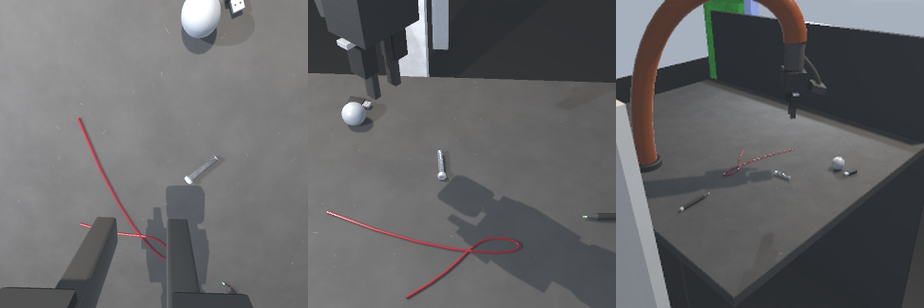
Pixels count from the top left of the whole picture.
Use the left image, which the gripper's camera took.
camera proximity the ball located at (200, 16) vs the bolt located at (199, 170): the ball
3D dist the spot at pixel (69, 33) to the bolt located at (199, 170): 225 mm
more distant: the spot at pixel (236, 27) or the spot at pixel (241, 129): the spot at pixel (241, 129)
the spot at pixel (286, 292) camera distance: 314 mm
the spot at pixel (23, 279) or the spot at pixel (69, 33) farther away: the spot at pixel (23, 279)
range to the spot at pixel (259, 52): 200 mm
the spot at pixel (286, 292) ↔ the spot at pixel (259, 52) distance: 396 mm
